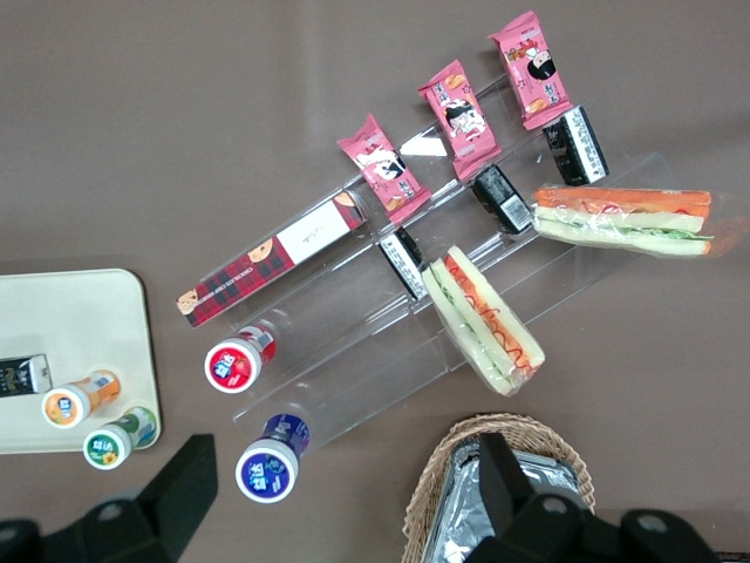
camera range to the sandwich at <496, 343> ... 38.0 centimetres
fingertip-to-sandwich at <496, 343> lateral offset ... Right by 10.6 centimetres
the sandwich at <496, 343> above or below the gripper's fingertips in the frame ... Above
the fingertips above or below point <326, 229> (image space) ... Below
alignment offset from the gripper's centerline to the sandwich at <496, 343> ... Right by 10.6 centimetres; down by 2.7 centimetres
